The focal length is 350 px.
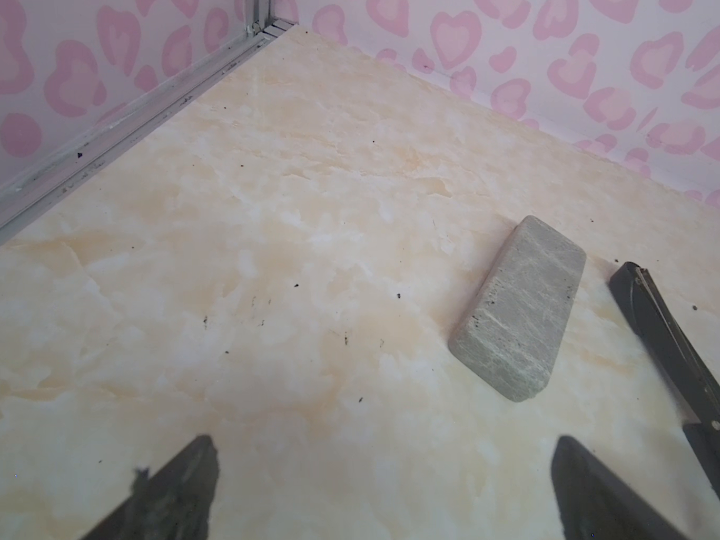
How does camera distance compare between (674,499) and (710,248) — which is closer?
(674,499)

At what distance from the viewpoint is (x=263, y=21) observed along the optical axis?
0.54 m

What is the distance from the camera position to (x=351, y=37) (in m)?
0.54

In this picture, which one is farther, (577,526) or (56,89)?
(56,89)

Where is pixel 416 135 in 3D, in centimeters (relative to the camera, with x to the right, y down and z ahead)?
(7.1, -15.6, 42.7)

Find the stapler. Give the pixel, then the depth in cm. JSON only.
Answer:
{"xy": [681, 371], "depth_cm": 28.0}

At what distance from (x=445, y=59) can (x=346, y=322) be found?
44.5cm

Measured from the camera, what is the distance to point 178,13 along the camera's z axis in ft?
1.39

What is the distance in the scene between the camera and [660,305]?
12.15 inches

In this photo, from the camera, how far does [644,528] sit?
6.1 cm

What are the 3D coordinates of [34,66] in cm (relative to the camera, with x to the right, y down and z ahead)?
(-27.1, -16.0, 30.6)

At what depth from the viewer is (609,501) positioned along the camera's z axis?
0.227 feet

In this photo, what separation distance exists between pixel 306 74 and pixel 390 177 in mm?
189

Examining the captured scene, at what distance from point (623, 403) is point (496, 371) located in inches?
4.95

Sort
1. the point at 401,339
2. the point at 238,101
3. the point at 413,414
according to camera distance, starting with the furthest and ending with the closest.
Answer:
the point at 238,101 > the point at 401,339 > the point at 413,414

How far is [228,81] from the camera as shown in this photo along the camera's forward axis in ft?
1.32

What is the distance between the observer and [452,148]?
0.43 metres

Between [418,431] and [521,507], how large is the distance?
0.07 meters
